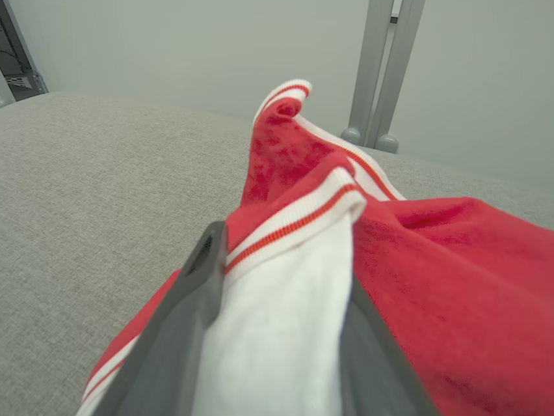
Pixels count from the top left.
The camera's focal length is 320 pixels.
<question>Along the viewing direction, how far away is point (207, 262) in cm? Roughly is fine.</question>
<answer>The camera is 9 cm from point (207, 262).</answer>
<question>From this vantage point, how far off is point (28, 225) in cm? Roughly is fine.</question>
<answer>23 cm, roughly.</answer>
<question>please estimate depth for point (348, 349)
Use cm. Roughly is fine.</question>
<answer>7 cm.</answer>
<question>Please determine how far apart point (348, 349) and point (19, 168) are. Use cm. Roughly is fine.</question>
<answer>Around 35 cm.</answer>
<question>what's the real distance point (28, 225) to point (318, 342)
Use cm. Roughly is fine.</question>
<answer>25 cm or so.</answer>
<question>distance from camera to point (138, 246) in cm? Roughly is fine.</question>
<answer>Estimated at 22 cm.</answer>
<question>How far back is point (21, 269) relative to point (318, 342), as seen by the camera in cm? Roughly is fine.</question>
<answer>Roughly 12 cm.</answer>
